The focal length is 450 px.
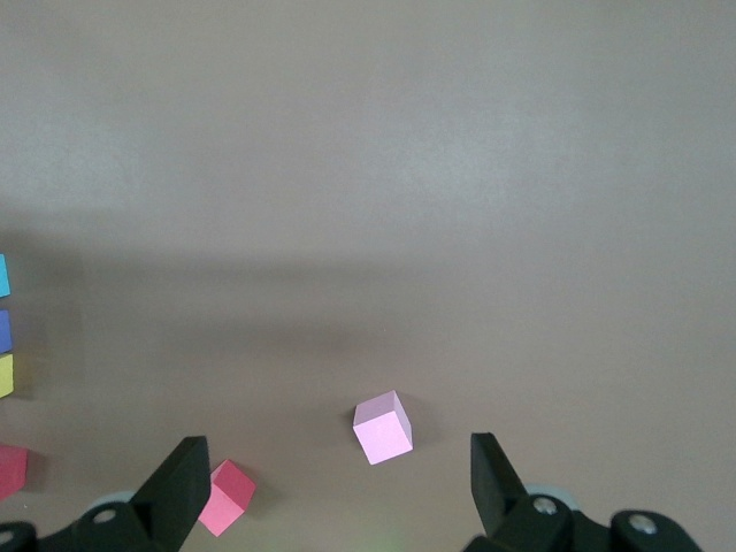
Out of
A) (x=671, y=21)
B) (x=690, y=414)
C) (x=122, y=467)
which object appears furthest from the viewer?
(x=122, y=467)

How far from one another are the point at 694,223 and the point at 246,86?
60.6 cm

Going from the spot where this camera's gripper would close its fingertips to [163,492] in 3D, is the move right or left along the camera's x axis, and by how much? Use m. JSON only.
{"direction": "left", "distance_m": 0.043}

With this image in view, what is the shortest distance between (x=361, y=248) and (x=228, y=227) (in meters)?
0.183

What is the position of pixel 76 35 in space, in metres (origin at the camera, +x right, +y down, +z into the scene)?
(-0.380, -0.314, 0.570)

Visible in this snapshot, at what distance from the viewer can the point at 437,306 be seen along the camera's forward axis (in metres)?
0.607

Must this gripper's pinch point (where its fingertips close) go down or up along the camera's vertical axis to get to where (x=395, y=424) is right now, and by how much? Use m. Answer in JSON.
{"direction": "down", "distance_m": 0.129}

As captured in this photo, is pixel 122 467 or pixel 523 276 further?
pixel 122 467

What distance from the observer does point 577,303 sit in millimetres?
597

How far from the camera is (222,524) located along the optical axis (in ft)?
2.016

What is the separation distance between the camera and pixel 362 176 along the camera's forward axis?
1.913ft

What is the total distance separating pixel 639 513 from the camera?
0.100 meters

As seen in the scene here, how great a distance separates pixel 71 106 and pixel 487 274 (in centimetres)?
59.6

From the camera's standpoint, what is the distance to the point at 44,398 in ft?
2.159

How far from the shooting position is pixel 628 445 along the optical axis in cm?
62.7

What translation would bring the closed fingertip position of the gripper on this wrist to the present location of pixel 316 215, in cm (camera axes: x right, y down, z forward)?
(-6.1, -14.3, 43.0)

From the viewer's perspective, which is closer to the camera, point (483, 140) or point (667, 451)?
point (483, 140)

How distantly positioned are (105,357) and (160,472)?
618 mm

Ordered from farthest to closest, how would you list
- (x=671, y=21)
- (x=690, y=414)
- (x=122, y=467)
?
(x=122, y=467), (x=690, y=414), (x=671, y=21)

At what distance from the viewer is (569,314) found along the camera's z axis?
600mm

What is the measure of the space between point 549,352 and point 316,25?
0.526 metres

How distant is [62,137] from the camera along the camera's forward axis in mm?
592

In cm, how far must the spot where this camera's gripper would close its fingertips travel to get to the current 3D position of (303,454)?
53.6

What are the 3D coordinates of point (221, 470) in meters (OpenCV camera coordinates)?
(-0.214, 0.277, 0.635)

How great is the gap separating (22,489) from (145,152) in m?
0.558

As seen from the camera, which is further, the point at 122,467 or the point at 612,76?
the point at 122,467

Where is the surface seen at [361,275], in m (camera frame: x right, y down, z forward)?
(-0.012, -0.003, 0.605)
